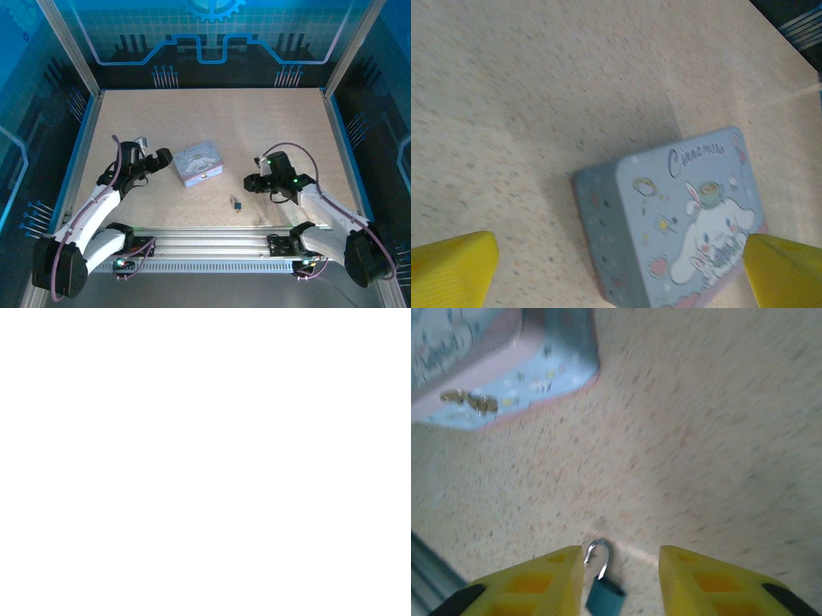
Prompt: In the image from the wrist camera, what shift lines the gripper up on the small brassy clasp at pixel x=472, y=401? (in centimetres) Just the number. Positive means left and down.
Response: (+11.0, -3.2)

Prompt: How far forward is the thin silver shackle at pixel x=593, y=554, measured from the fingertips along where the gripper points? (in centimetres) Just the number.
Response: 6.9

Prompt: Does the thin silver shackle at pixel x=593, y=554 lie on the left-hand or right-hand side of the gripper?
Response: left

